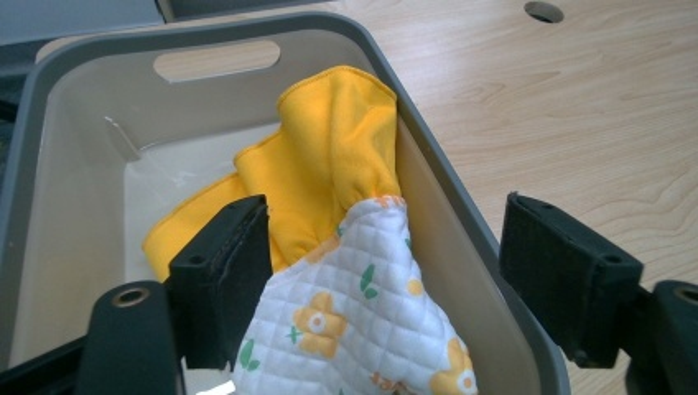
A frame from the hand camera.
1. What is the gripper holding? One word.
Nothing
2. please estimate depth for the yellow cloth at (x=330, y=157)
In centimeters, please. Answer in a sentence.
Its depth is about 17.3 cm.
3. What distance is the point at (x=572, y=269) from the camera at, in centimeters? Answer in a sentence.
The point at (x=572, y=269) sits about 7.3 cm away.
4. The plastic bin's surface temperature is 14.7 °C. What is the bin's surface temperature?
14.7 °C
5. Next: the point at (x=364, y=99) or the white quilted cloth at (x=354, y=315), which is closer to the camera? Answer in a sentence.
The nearer one is the white quilted cloth at (x=354, y=315).
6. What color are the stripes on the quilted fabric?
The quilted fabric has a flower print, not stripes.
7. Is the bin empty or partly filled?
Partly filled
